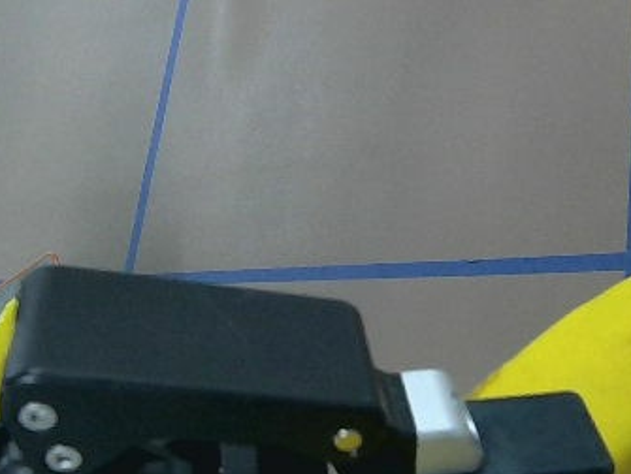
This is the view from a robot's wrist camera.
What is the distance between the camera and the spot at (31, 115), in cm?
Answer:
That's 86.3 cm.
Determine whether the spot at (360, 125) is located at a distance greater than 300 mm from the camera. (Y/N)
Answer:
Y.
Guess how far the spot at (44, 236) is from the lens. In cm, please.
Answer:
It's 78.5 cm away.
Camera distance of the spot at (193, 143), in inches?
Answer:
About 27.8 in.
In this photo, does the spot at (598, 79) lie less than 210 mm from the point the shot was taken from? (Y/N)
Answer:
N.
